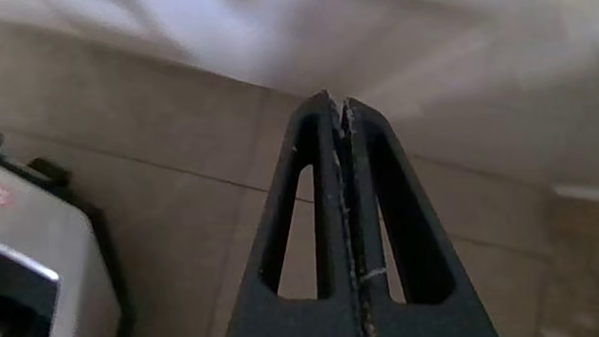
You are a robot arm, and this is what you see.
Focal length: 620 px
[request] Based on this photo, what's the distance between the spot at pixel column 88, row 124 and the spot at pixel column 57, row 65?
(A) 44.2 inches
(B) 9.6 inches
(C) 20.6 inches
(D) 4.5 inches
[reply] (D)
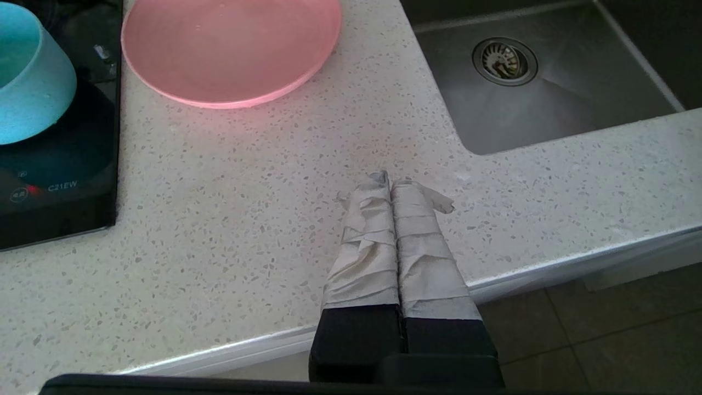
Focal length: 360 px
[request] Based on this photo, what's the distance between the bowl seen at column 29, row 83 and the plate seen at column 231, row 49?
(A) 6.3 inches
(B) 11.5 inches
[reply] (A)
